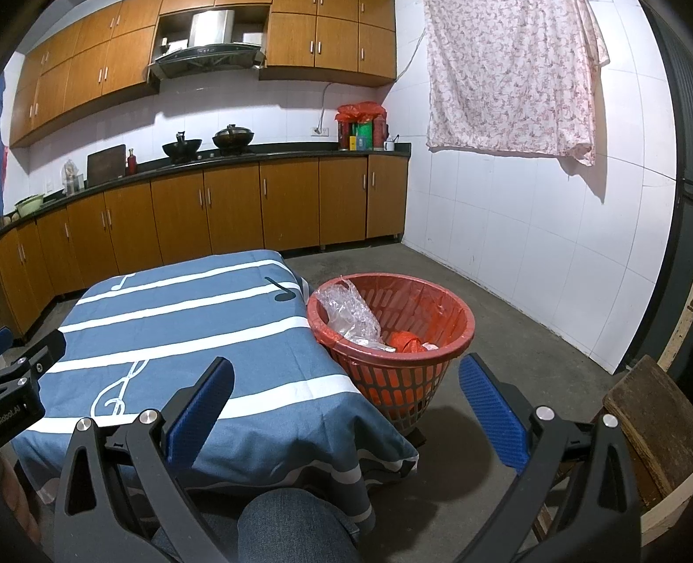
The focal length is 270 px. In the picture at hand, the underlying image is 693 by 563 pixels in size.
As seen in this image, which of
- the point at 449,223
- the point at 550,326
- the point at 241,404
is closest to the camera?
the point at 241,404

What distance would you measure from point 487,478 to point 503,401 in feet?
2.51

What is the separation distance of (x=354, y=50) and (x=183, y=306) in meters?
2.25

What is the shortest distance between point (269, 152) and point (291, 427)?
2.29 m

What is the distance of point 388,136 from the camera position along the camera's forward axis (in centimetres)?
214.4

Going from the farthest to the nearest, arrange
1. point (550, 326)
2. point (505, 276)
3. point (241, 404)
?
point (505, 276) > point (550, 326) > point (241, 404)

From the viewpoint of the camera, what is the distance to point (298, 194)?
1.79 m

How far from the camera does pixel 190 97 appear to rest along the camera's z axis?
1.56 metres

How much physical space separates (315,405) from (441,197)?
5.895 ft

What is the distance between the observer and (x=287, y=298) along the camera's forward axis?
18.17 inches

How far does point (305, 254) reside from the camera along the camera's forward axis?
6.687 feet

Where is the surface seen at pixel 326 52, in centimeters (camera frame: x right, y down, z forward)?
(-15.7, -176.5, 153.1)

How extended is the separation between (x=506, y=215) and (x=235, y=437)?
1556 mm

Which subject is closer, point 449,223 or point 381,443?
point 381,443

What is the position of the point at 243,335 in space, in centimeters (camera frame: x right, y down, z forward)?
(-14.9, 7.8, 36.9)

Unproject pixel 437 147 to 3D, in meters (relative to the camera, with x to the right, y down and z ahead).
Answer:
(0.638, -0.942, 1.662)

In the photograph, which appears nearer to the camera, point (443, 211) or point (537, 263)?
point (537, 263)

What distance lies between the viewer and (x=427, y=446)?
665mm

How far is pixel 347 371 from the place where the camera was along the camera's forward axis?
36.2 cm

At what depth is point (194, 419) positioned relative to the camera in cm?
7.2

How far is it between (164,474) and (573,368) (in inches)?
54.64

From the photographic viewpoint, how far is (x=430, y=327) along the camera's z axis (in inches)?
21.03

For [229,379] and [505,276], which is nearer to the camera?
[229,379]
